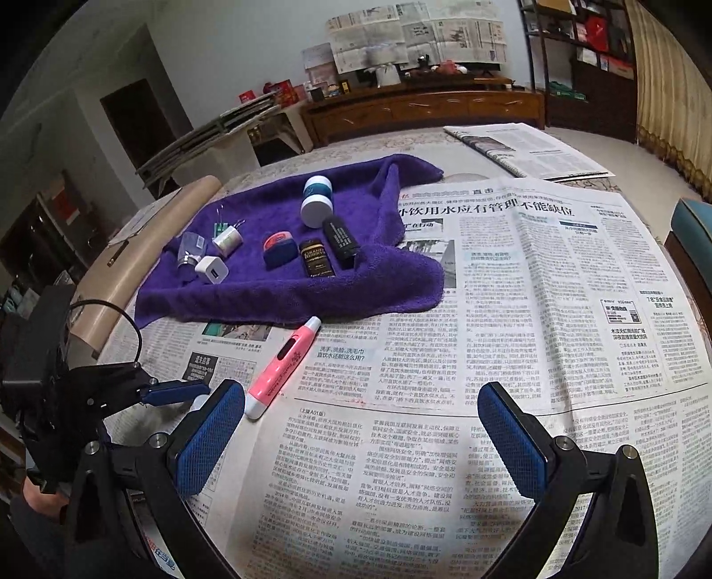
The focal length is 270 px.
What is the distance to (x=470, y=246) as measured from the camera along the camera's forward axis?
0.225m

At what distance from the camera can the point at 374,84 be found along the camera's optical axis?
1.549 m

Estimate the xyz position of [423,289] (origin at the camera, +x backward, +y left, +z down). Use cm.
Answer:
(-19.7, -4.5, -1.1)

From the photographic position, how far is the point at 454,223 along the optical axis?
25.1 centimetres

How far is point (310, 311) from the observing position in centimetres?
20.6

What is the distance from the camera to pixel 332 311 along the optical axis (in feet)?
0.666

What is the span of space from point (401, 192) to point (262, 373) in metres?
0.258

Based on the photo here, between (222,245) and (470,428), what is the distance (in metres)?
0.318

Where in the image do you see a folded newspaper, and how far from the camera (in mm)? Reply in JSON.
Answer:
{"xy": [525, 152], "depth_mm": 322}

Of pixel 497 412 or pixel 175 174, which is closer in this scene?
pixel 497 412

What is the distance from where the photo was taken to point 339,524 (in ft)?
0.384

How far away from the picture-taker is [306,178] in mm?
341

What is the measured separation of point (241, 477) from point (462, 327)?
18.4 cm

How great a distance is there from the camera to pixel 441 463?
128 mm

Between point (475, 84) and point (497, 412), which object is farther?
point (475, 84)

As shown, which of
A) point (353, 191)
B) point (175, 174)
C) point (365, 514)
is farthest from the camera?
point (175, 174)

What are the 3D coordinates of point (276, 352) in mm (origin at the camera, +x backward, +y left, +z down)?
(-206, 67, 38)

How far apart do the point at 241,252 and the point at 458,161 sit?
32.4 cm
